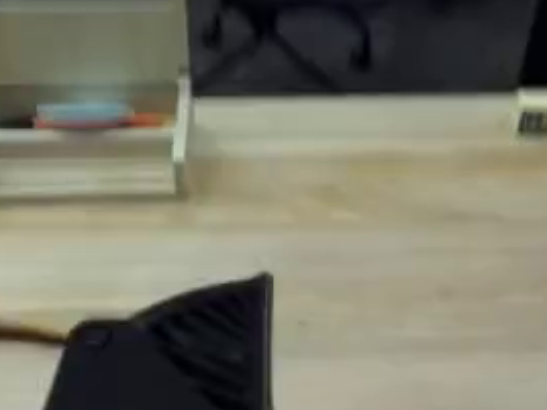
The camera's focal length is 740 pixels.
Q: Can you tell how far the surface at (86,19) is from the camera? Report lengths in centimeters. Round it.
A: 64 centimeters
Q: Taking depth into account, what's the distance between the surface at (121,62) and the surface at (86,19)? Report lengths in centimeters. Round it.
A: 5 centimeters
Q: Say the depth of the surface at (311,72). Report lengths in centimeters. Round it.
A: 210 centimeters
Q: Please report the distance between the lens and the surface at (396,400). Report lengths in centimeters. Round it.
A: 48 centimeters
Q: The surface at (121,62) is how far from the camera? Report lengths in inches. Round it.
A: 26 inches
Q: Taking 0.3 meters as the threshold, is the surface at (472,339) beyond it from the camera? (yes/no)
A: yes
